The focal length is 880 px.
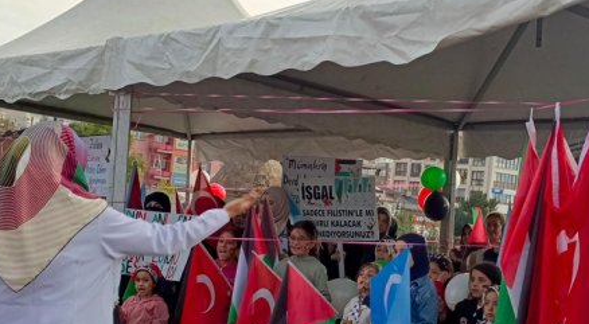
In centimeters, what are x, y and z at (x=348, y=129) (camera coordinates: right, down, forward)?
(65, -39, 1061)

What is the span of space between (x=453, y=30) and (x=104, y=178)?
3.31m

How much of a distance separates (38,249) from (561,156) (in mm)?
3006

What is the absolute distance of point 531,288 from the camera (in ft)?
16.0

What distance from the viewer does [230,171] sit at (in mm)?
14832

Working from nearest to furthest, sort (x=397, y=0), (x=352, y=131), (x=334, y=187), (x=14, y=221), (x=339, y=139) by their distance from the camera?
(x=14, y=221)
(x=397, y=0)
(x=334, y=187)
(x=352, y=131)
(x=339, y=139)

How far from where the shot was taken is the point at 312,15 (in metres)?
5.86

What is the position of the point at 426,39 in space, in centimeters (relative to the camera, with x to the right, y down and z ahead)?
(80, -74, 544)

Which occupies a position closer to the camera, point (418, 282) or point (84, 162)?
point (84, 162)

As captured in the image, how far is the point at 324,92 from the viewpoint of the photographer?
920cm

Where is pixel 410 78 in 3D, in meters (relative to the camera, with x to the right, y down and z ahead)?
(1.20, -0.86, 9.27)

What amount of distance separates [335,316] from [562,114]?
4.74 metres

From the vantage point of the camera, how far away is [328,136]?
12.0 metres

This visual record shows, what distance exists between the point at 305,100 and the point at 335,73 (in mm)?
492

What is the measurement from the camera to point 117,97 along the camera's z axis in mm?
6979

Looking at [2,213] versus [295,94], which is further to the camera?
[295,94]

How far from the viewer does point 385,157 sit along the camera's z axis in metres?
12.8

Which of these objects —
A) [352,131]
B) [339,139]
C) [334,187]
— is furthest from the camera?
[339,139]

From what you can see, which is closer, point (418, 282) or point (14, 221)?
point (14, 221)

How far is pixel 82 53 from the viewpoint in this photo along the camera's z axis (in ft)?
23.4

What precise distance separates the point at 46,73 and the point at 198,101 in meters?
1.70

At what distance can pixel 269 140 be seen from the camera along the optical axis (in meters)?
12.8

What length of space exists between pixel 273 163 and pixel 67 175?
12076 mm
